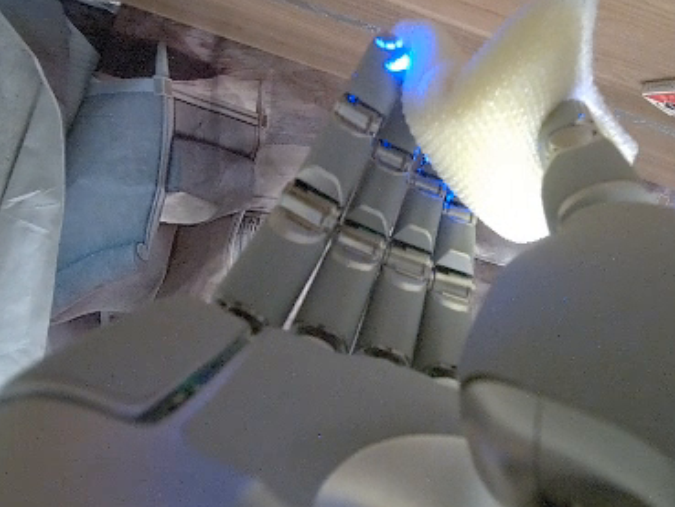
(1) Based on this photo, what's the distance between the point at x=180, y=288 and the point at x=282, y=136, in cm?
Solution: 29.9 cm
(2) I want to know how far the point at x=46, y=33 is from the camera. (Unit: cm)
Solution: 70.1 cm
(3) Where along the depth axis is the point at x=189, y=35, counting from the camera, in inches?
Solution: 28.8 in
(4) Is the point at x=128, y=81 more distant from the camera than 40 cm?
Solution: yes
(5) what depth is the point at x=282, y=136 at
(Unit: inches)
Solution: 27.8 in
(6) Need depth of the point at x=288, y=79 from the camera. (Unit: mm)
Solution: 710 mm
